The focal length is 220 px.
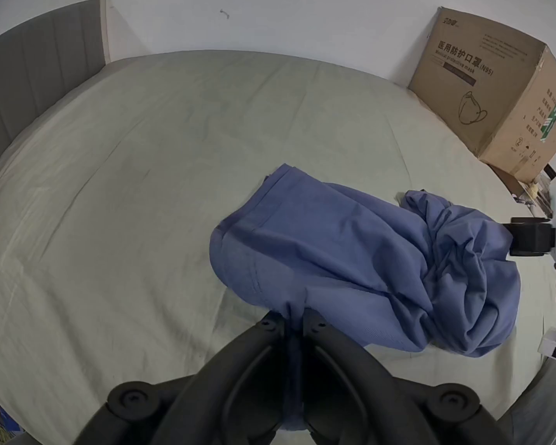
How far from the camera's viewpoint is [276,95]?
17.72 inches

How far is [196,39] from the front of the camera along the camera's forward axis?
0.698 metres

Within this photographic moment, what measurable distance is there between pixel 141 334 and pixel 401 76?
1.290 meters

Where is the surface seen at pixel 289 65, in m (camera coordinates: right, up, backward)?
(0.030, 0.548, -0.644)

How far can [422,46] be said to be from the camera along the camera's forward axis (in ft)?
2.204

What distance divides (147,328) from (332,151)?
343 millimetres

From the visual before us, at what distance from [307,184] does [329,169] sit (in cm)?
7.7

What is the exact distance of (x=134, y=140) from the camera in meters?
0.301

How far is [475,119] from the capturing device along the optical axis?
49.2cm

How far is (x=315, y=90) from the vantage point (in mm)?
508

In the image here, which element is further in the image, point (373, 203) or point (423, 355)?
point (373, 203)

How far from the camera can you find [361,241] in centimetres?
20.6

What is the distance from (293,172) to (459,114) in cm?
79.2

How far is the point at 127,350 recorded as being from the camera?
0.144 m

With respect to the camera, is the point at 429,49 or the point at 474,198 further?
the point at 429,49

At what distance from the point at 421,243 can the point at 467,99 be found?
2.513 ft

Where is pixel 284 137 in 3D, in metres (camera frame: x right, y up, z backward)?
(0.009, 0.139, -0.344)

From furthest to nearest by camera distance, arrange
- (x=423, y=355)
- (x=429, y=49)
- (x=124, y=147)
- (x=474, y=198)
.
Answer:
(x=429, y=49)
(x=474, y=198)
(x=124, y=147)
(x=423, y=355)

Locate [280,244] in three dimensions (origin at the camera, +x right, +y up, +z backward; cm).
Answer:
(0.2, -1.9, -19.5)

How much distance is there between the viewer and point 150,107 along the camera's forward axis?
1.211ft

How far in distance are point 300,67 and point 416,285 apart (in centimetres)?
78.3

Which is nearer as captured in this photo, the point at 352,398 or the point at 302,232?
the point at 352,398

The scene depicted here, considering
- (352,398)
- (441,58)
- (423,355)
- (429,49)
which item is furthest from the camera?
(429,49)
